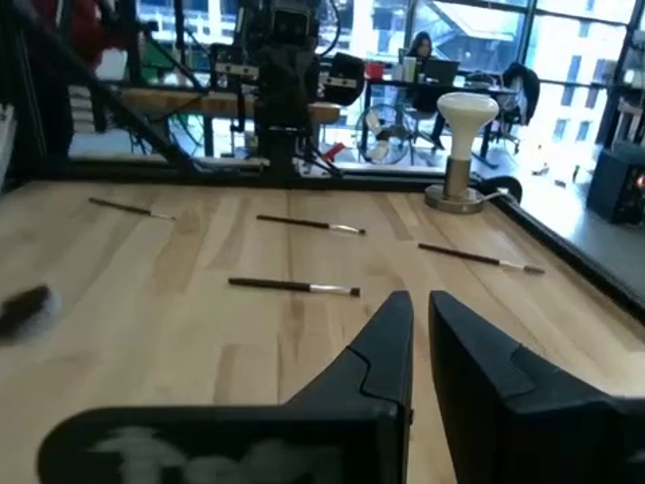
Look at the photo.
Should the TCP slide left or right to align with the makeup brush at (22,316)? From what I can see, left.
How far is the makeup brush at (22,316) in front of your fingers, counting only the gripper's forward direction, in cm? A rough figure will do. About 21 centimetres, forward only.
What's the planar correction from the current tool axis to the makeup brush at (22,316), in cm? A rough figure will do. Shift 30 centimetres to the left and 13 centimetres down.
